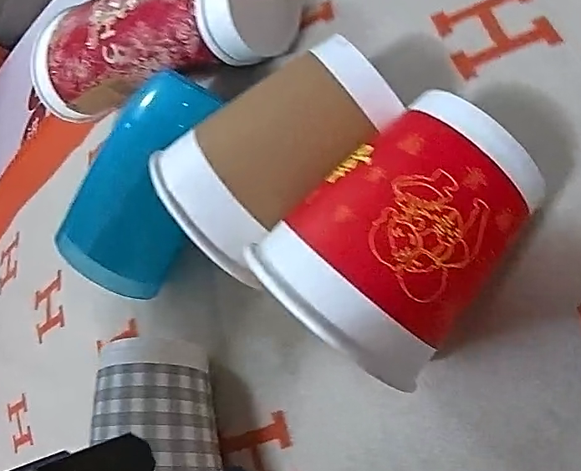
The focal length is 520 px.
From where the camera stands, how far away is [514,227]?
5.78 inches

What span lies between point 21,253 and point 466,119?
42.1 cm

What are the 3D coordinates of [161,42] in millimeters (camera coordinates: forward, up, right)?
(253, 103, -71)

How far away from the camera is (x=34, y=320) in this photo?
0.386 m

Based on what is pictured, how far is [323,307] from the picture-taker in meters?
0.137

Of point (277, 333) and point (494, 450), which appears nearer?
point (494, 450)

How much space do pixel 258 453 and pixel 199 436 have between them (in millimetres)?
31

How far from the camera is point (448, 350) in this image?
17.9 centimetres

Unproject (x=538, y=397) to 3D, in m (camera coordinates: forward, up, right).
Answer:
(0.154, -0.054, 0.084)

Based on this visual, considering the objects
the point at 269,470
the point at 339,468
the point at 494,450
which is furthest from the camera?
the point at 269,470

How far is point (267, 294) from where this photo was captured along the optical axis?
23.7 centimetres

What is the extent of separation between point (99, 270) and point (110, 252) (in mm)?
11

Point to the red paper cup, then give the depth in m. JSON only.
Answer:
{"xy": [416, 235], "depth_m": 0.137}

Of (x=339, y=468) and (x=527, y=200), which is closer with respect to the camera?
(x=527, y=200)

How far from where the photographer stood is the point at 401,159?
144mm

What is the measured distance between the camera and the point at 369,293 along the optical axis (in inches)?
5.35

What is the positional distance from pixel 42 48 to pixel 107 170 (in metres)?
0.144

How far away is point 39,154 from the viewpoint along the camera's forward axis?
1.501ft
